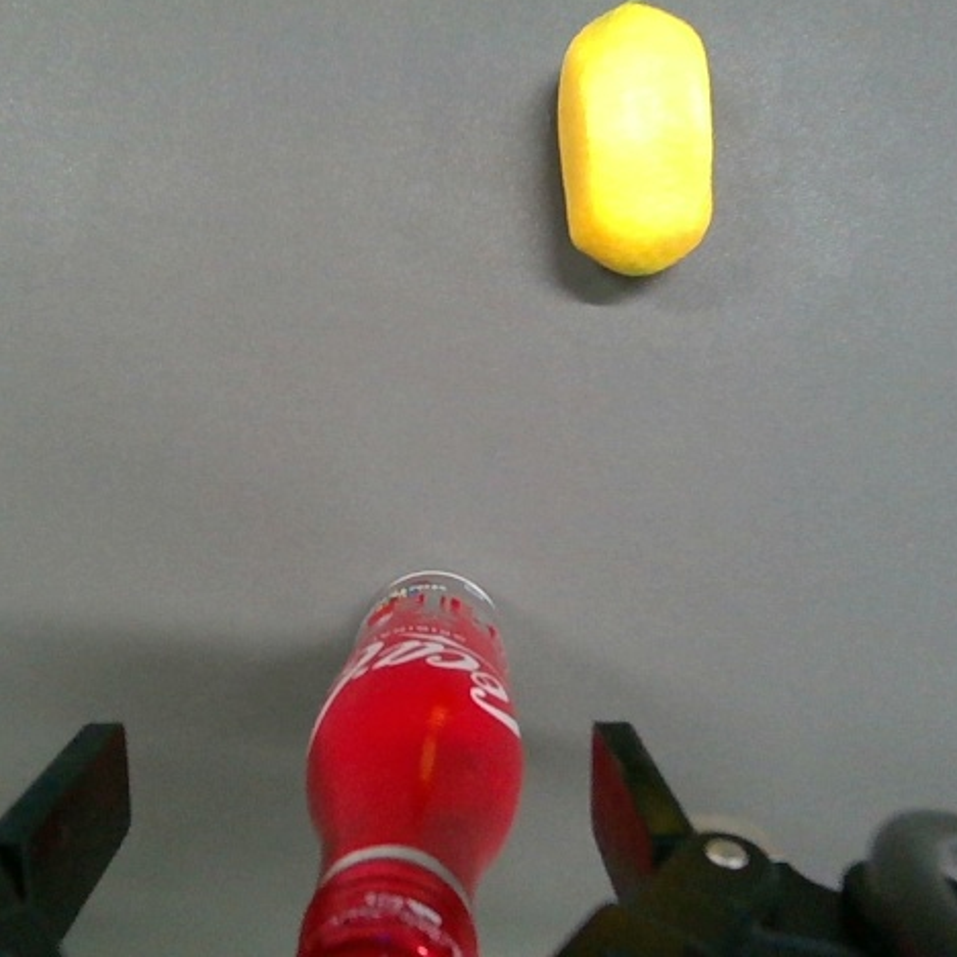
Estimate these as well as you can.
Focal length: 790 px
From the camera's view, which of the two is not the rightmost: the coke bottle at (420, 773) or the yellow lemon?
the coke bottle

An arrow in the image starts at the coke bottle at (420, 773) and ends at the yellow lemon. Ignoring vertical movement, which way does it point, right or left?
right

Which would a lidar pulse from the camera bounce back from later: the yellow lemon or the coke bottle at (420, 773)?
the yellow lemon

